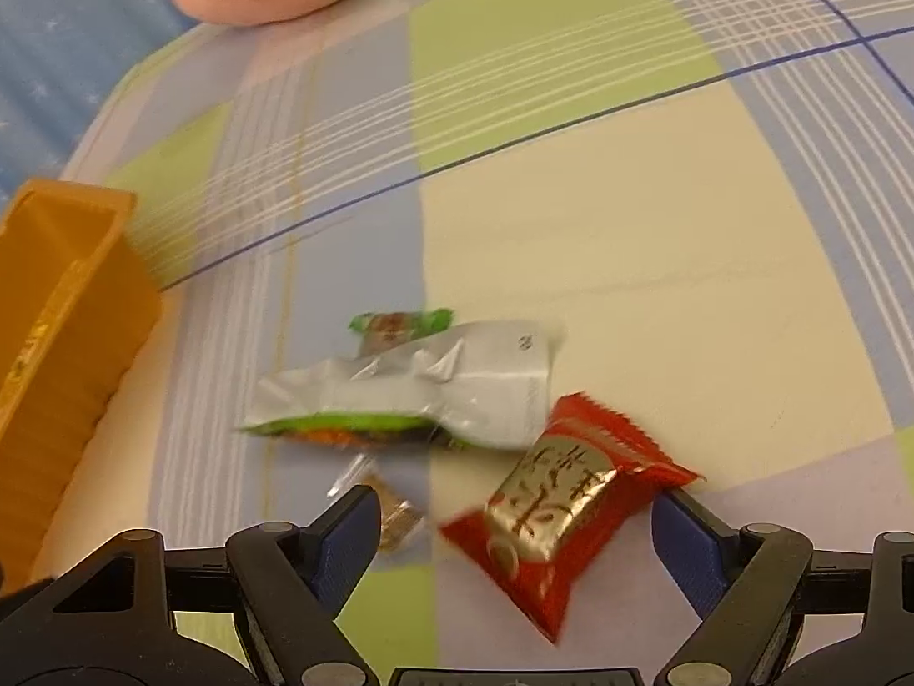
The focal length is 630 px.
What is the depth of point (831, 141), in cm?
21.5
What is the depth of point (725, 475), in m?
0.172
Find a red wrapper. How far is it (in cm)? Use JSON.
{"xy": [593, 470], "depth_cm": 16.3}
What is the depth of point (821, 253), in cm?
19.5
